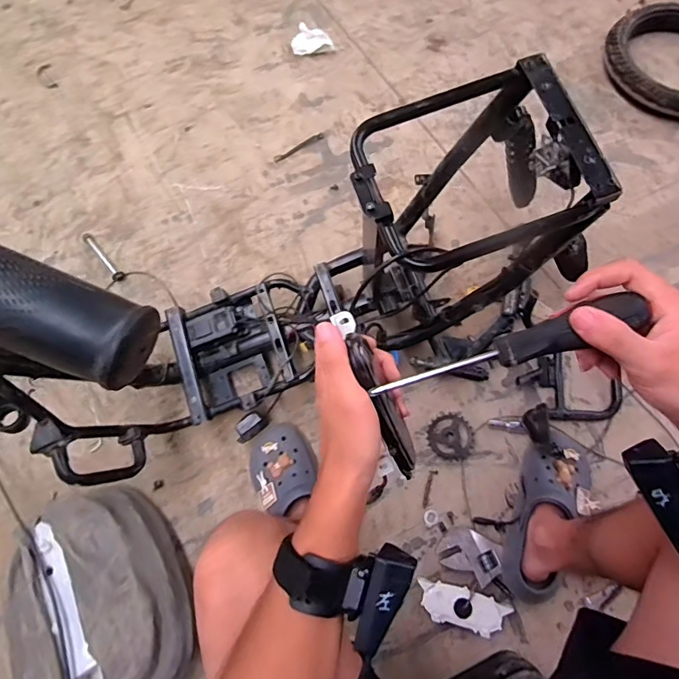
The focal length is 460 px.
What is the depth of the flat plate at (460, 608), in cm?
72.7
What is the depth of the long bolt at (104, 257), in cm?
99.3
